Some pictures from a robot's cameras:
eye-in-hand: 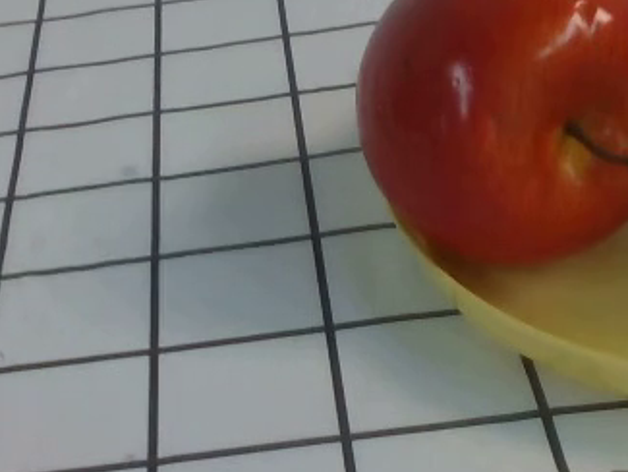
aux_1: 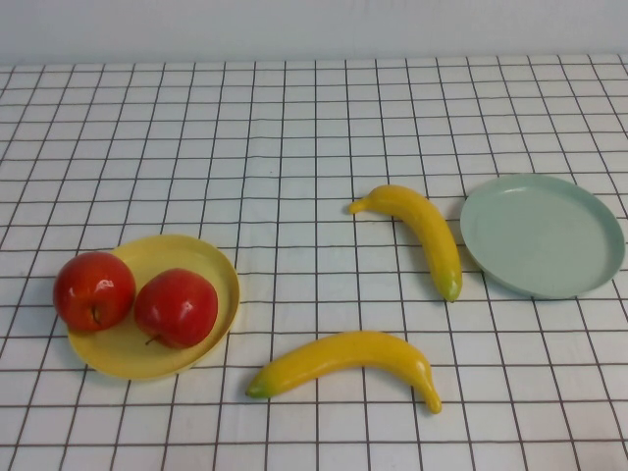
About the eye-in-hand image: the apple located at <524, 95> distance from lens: 10.8 inches
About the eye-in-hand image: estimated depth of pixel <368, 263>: 13.2 inches
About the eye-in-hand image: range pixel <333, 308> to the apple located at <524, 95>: 3.3 inches
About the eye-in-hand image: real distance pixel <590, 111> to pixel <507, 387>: 2.7 inches
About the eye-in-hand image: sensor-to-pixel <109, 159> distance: 15.4 inches
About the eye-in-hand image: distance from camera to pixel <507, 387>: 11.6 inches
